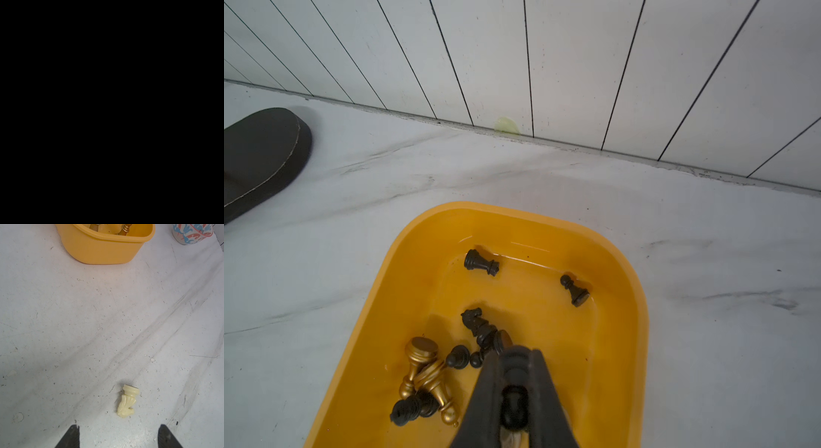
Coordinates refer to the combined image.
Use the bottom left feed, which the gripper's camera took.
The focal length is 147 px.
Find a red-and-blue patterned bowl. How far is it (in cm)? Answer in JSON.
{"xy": [191, 229], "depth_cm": 34.8}
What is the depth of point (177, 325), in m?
0.31
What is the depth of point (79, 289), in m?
0.23
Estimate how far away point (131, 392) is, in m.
0.20
